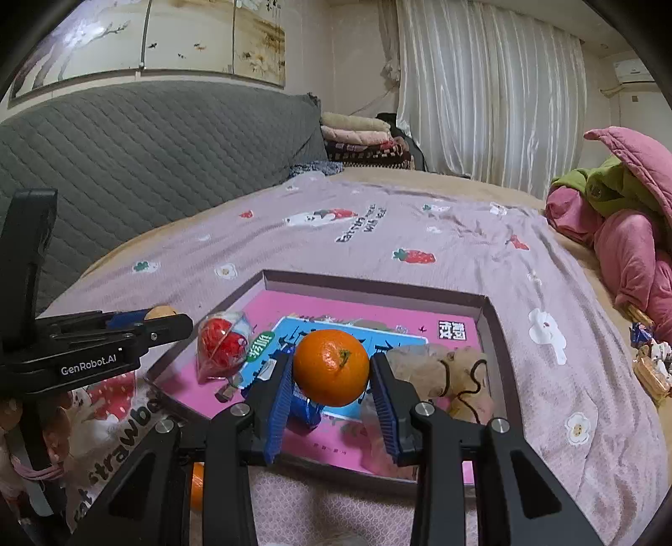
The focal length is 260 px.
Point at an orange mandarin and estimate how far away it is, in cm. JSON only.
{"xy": [331, 366], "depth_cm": 10.4}
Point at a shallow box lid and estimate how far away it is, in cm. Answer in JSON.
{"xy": [370, 284], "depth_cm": 31.5}
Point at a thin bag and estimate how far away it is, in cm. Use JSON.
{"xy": [437, 370], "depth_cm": 13.7}
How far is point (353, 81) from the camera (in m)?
2.01
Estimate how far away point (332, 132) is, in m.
1.61
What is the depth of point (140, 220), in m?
0.59
